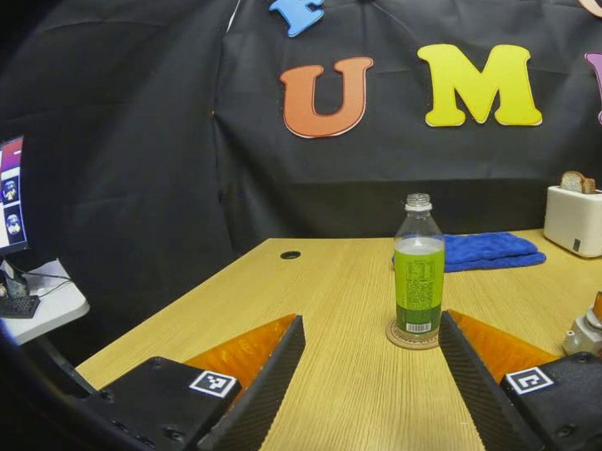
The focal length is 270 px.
### If I'm looking through this camera, how far away is the point at column 558, row 77?
357 mm.

### Tell me the depth offset from the point at column 548, row 263 to the point at column 286, row 235.
510 mm.

### What depth would a depth sensor at the camera report for the point at column 509, row 146?
502 mm.

